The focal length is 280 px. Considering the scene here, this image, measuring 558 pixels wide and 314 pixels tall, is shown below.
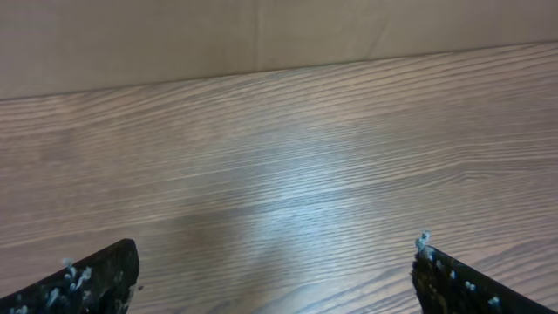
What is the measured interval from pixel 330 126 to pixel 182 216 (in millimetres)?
200

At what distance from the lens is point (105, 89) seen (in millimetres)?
340

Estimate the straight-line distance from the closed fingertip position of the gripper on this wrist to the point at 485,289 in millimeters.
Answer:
57

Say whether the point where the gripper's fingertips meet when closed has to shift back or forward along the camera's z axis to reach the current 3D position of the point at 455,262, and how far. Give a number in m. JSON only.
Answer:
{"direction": "back", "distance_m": 0.018}

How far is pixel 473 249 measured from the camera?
319mm

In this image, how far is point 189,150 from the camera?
0.328 meters

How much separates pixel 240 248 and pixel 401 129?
239 mm

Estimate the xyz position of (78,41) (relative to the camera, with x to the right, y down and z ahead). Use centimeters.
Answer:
(-19.0, -10.9, 26.3)

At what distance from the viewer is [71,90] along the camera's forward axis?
1.087 ft

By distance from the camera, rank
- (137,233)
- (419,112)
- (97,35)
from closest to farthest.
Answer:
(97,35) < (137,233) < (419,112)

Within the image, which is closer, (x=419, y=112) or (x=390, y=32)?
(x=390, y=32)

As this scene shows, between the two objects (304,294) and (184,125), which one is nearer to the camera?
(304,294)

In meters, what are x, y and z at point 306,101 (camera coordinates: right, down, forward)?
(0.033, -0.070, 0.353)

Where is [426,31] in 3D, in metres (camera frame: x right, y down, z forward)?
(0.176, -0.151, 0.337)

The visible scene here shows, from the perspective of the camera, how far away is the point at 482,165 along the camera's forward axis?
13.63 inches

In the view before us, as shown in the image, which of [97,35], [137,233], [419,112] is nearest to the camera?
[97,35]

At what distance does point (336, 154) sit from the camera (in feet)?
1.108

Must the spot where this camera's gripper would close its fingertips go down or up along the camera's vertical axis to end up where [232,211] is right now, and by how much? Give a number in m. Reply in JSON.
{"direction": "down", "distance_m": 0.026}

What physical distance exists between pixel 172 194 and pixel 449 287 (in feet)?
0.951

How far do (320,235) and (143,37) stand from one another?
0.891ft

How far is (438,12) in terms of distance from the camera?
1.012 ft

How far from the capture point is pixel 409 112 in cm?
35.8

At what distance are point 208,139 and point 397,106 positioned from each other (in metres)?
0.238

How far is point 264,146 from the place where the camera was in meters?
0.335

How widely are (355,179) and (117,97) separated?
0.301m

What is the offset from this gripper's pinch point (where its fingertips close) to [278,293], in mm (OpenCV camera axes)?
(-1, 109, 200)

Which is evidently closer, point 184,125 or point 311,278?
point 311,278
